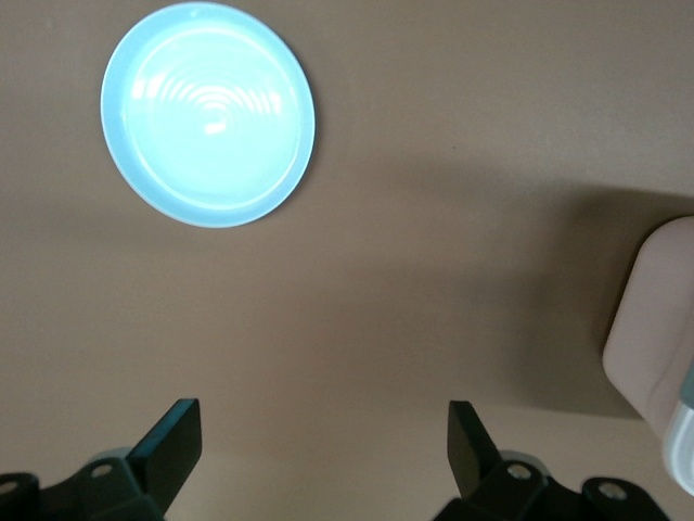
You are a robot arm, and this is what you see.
**I'm wondering how far the spot at pixel <324, 236> is from the blue plate at <208, 113>. Give it in m.**
0.153 m

**I'm wondering how far the spot at pixel <162, 188> is from the spot at pixel <242, 77>. Give it in m.**
0.125 m

**I'm wondering how far the spot at pixel <129, 300> is from the spot at pixel <574, 172>. Give it in m.**
0.462 m

